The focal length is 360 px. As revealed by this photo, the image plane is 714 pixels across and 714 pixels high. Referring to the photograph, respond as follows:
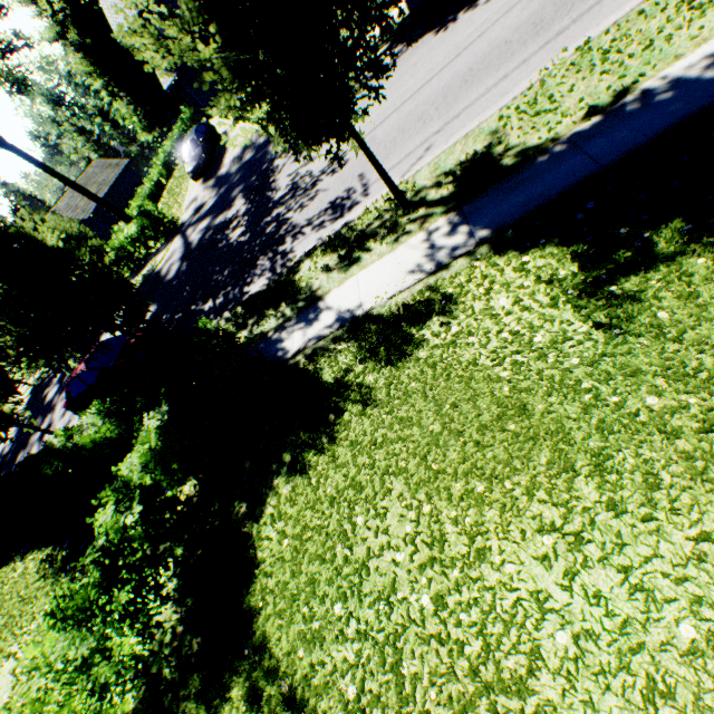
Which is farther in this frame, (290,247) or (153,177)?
(153,177)

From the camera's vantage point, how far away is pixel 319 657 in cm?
351

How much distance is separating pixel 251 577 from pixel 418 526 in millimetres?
2491

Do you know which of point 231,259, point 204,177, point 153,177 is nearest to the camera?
point 231,259

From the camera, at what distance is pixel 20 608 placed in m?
8.91

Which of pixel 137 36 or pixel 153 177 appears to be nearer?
pixel 137 36

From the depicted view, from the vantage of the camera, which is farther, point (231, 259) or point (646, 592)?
point (231, 259)

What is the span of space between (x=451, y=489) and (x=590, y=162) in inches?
189

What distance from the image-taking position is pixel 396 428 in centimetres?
456

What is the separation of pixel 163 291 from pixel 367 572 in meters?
16.7

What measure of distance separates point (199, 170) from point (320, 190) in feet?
49.6

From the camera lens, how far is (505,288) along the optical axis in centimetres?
473

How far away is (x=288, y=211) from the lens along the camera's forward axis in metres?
11.5

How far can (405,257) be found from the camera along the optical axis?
6.49 metres

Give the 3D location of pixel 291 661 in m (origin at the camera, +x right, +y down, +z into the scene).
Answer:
(-0.67, 3.11, 3.65)

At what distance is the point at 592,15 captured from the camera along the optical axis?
6.59 m

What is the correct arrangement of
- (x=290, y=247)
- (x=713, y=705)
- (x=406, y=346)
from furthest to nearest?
(x=290, y=247) → (x=406, y=346) → (x=713, y=705)

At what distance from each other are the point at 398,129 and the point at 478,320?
711cm

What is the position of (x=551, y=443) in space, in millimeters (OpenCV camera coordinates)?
(1827, 811, 3350)

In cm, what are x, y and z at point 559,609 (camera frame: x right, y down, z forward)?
(149, 186, 263)

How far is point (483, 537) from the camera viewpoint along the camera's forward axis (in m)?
3.26

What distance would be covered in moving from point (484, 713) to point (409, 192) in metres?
7.69

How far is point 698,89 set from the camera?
14.5 feet
